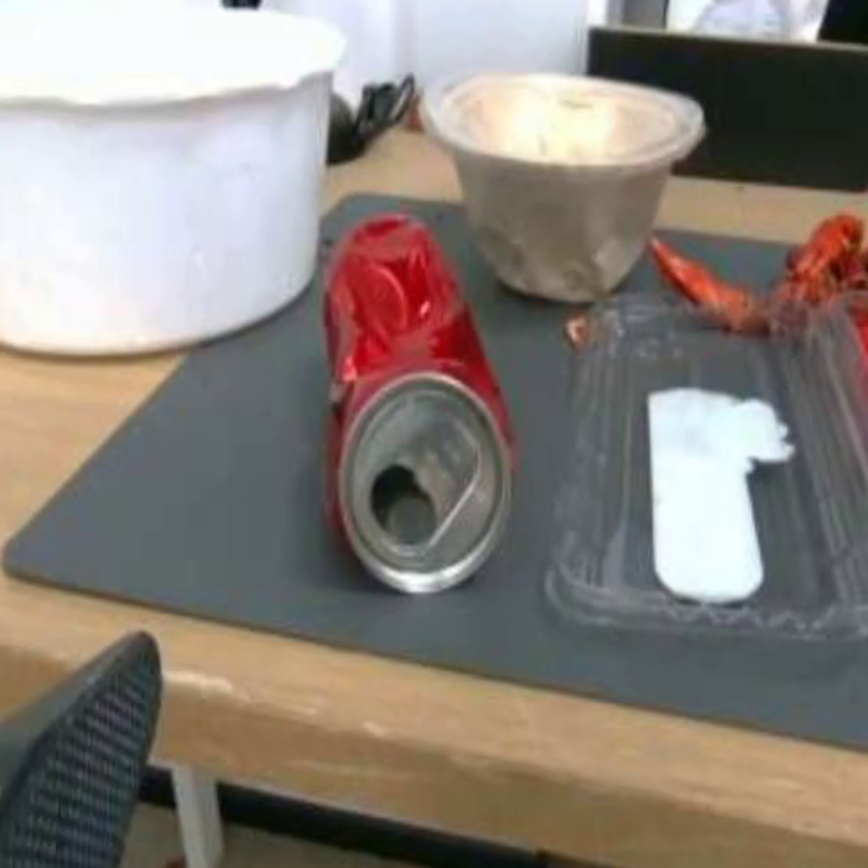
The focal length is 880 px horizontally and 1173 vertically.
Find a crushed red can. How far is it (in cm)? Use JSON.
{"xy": [422, 440], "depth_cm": 26.5}
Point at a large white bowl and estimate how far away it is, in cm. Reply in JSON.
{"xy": [112, 180], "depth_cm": 35.9}
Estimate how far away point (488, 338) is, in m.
0.429
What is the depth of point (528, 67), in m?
0.750
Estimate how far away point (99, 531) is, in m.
0.303
